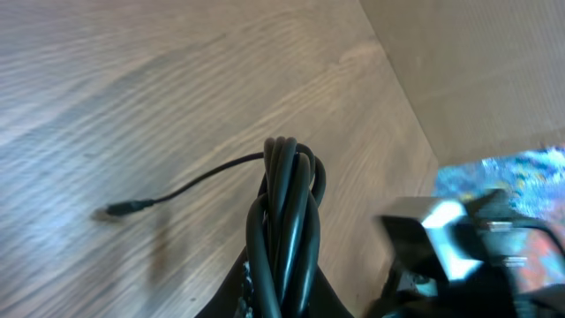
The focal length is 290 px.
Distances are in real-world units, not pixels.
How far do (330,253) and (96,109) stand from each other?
34.8cm

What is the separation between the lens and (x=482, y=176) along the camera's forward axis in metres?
0.82

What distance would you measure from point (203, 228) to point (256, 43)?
0.918 ft

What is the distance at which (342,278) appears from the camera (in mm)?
434

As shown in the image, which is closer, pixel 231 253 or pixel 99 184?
pixel 99 184

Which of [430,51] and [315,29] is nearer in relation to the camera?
[315,29]

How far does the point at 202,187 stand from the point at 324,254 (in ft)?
0.70

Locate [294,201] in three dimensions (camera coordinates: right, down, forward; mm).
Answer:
(3, 12, 85)

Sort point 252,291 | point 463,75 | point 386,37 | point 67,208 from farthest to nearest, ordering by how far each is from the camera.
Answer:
point 386,37, point 463,75, point 67,208, point 252,291

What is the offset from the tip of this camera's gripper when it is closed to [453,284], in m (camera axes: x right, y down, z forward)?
(0.095, 0.035, 0.062)

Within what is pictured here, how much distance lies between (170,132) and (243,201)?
0.11 m

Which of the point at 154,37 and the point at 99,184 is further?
the point at 154,37

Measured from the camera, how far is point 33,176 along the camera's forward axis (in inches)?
8.58

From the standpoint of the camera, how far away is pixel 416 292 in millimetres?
190

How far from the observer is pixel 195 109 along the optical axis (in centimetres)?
33.1

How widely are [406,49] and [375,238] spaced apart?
503 millimetres

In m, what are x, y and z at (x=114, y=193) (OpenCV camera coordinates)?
(-0.150, 0.030, 0.253)

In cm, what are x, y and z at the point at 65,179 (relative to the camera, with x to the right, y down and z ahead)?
(-17.7, 1.6, 23.2)

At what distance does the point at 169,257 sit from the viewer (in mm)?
272

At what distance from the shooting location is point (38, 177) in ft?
0.72

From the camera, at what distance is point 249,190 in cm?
35.5

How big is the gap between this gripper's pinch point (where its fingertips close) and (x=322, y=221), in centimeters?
34.9

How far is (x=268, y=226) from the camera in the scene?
0.08 meters

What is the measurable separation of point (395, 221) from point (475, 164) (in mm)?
808

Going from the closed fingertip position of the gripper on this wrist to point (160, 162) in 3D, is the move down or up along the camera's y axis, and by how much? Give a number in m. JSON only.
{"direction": "up", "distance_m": 0.031}

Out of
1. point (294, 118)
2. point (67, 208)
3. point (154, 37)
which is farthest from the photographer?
point (294, 118)

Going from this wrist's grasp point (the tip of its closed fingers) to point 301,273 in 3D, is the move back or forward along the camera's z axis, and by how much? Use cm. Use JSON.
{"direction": "back", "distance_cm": 2.2}
